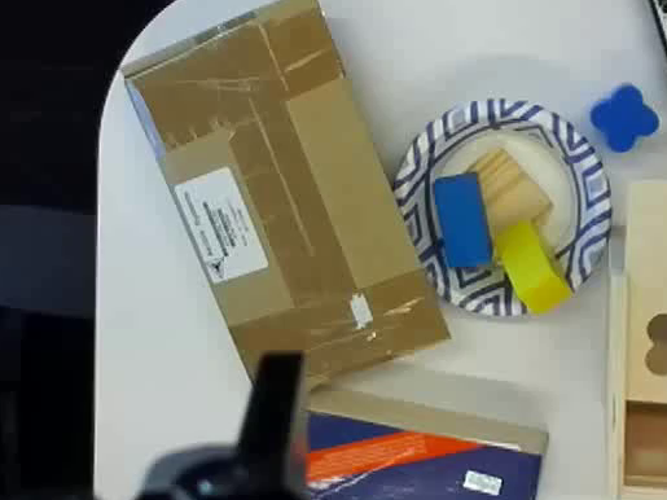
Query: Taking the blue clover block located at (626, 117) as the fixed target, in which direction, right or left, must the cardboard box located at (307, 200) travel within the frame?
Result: right
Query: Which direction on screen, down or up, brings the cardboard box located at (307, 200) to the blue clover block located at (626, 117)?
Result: up
